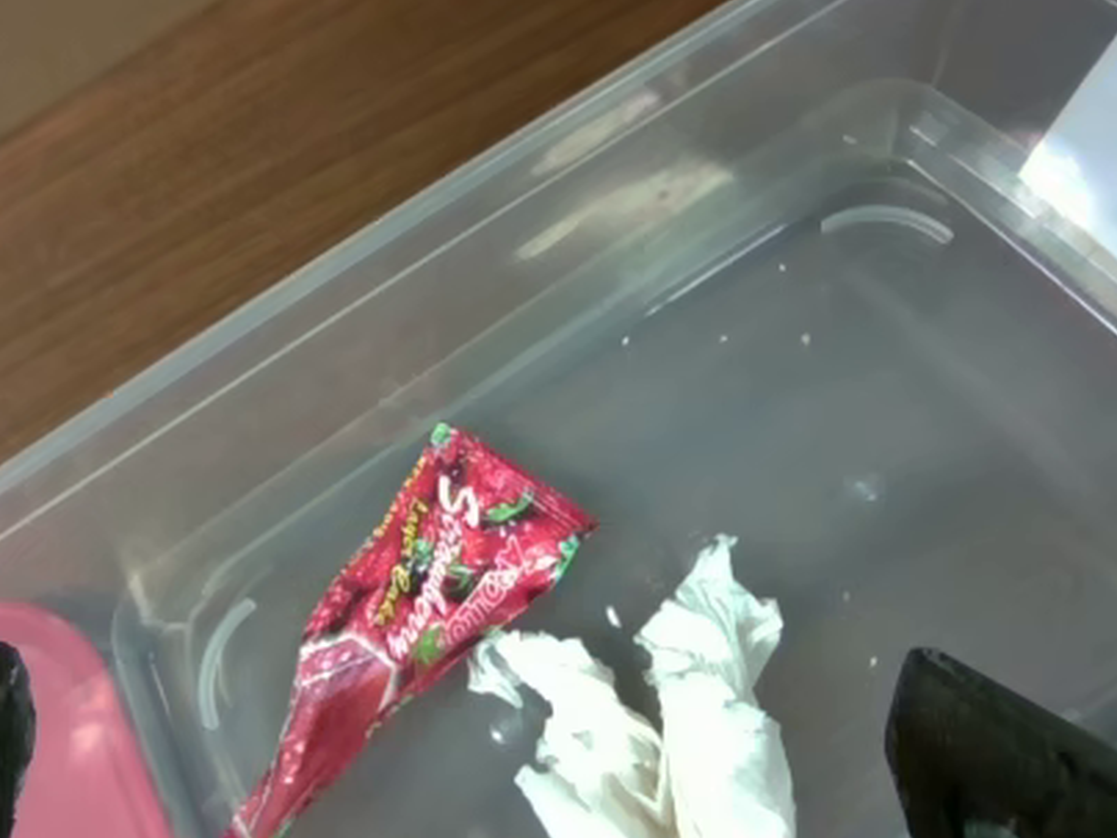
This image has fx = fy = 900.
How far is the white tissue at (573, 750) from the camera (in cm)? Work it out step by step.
Actual span ≈ 3.3 cm
Edges: (518, 778), (640, 718)
Span in the image = √((640 - 518)² + (778 - 718)²) = 136 px
Distance from the camera = focal length × actual span / span in the image = 900 × 3.3 / 136 = 21.8 cm
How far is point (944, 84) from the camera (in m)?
0.259
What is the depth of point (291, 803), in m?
0.236
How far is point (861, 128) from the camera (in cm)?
27.3
